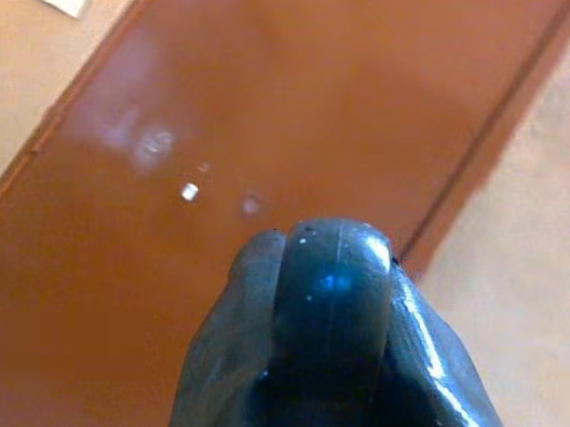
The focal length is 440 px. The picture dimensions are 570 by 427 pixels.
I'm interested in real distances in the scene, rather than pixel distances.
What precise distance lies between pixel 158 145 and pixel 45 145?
274mm

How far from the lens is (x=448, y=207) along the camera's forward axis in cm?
72.5

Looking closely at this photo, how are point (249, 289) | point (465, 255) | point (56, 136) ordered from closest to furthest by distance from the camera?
point (249, 289) < point (465, 255) < point (56, 136)

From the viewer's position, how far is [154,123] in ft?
2.898

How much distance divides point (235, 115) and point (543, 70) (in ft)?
1.817

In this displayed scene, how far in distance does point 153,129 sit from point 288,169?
295mm

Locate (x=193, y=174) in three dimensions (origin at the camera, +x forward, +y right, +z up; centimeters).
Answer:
(83.4, -17.4, 7.5)

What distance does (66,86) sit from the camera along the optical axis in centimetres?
97.6

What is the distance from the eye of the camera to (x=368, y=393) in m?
0.060

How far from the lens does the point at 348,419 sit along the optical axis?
0.061m

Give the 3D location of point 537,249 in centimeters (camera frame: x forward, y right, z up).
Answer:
(67.2, 38.7, -5.6)

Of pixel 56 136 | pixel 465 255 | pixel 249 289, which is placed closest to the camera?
pixel 249 289

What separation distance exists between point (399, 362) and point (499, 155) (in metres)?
0.766

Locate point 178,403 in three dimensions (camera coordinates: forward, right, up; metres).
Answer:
(0.061, -0.015, -0.027)

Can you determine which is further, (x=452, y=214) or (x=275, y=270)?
(x=452, y=214)

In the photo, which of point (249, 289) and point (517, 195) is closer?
point (249, 289)

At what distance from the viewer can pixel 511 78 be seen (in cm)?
77.0

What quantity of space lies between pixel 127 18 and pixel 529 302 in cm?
97.4

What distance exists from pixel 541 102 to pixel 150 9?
81.5 cm

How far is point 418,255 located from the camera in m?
0.712

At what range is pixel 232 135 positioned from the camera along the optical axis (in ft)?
2.744

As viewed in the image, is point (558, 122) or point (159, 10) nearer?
point (558, 122)

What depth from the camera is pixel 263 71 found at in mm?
861
